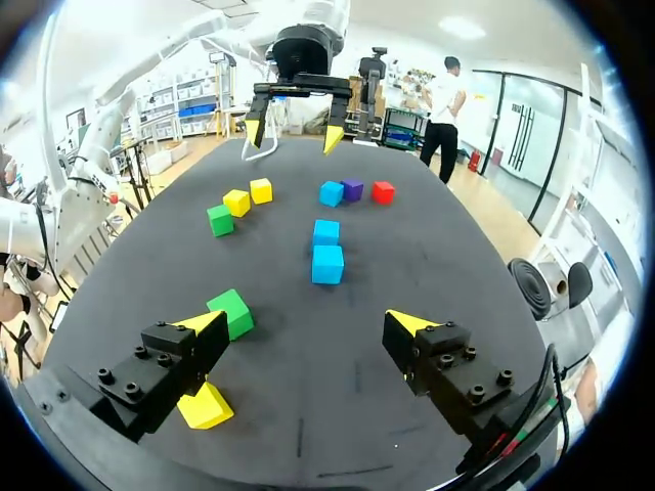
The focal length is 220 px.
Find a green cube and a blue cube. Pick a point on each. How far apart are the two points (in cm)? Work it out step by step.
Green cube: pixel (239, 319), depth ≈ 16.3 cm
Blue cube: pixel (329, 265), depth ≈ 21.5 cm
Gap in the image plane ≈ 8.6 cm
Depth gap = 21.5 - 16.3 = 5.2 cm
Total distance = sqrt(gap in the image plane^2 + depth gap^2) = sqrt(8.6^2 + 5.2^2) = 10.0 cm
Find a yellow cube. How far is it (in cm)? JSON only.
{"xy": [237, 199], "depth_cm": 30.3}
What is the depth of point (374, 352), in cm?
17.2
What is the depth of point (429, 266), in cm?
26.1
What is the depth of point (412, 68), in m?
3.08
